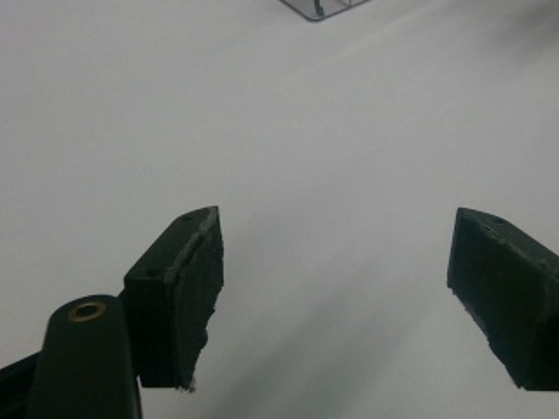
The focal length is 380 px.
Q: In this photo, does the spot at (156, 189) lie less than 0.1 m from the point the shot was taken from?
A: no
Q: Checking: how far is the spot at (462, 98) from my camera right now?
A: Somewhere near 26.7 cm.
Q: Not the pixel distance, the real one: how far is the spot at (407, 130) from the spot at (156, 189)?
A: Straight line: 16.4 cm.
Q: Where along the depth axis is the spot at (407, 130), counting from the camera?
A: The spot at (407, 130) sits about 24.9 cm away.
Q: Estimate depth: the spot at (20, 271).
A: It's roughly 18.9 cm from the lens.
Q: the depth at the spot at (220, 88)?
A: Estimated at 26.6 cm.
